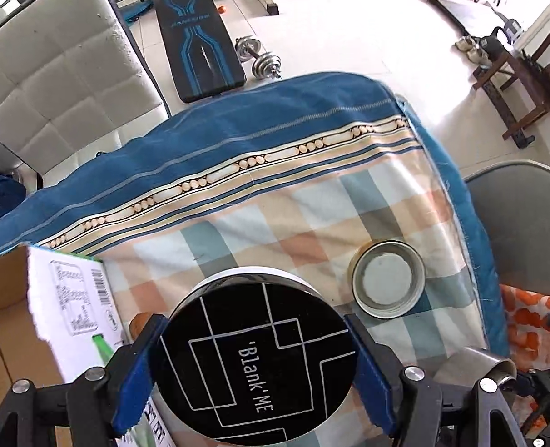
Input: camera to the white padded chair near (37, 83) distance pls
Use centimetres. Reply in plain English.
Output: The depth is 34.6 cm.
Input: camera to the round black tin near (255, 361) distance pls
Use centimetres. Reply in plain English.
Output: The depth is 7.9 cm.
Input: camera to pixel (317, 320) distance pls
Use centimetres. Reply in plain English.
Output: The depth is 8.0 cm.
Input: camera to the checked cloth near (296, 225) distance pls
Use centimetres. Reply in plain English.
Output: The depth is 22.0 cm.
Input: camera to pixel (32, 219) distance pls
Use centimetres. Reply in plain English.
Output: The depth is 21.0 cm.
